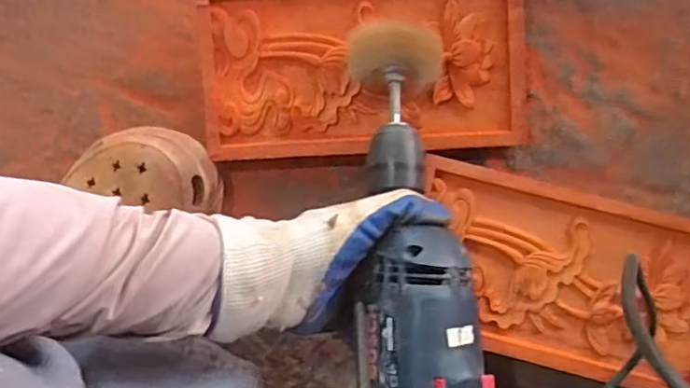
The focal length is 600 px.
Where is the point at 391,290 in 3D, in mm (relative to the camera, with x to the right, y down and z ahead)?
(28, 58, 362)

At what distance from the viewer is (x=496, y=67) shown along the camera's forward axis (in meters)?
0.461

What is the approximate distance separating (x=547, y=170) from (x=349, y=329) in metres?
0.211

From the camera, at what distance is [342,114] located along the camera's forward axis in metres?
0.476

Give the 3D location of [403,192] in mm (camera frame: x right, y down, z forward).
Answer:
(37, -1, 381)

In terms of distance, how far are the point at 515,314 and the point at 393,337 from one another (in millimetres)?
144

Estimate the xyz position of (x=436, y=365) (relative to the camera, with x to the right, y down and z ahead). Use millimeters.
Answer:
(52, 98, 344)

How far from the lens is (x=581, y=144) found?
48.1 cm

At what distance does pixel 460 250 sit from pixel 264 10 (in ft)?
0.789

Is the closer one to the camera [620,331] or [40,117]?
[620,331]

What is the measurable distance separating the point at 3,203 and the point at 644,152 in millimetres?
443

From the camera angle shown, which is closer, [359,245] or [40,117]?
[359,245]

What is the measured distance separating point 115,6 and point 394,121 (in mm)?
279

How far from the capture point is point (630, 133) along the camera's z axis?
1.570 ft

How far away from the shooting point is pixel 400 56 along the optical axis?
0.432 m

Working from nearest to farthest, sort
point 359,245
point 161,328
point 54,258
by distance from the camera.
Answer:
point 54,258 → point 161,328 → point 359,245

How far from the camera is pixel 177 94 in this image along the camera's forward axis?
0.516 m

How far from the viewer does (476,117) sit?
470 millimetres

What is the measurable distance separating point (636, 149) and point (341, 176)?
0.791ft

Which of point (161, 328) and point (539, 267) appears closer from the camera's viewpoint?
point (161, 328)

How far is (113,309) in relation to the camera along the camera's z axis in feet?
0.955

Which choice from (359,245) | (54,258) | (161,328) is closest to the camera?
(54,258)

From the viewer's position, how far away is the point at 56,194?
0.930 ft
